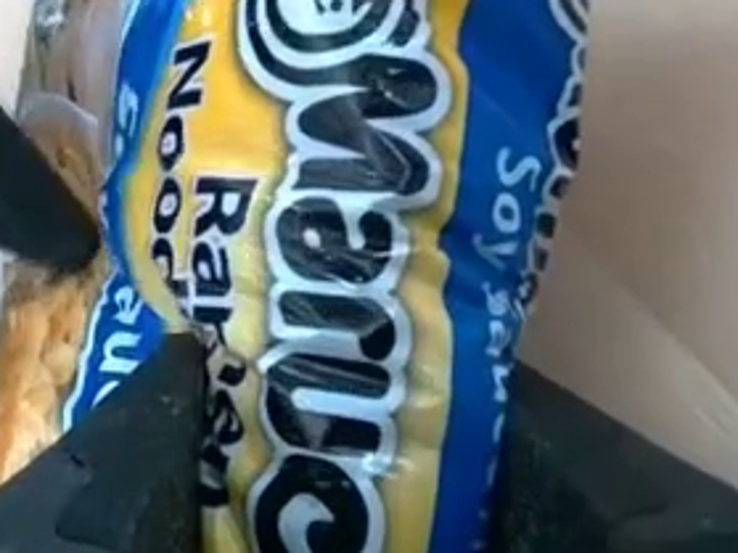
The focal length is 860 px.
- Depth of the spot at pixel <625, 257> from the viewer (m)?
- Approximately 0.103 metres
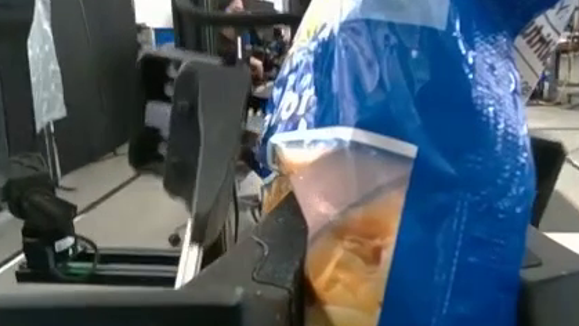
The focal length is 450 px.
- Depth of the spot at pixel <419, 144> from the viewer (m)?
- Approximately 0.065 metres
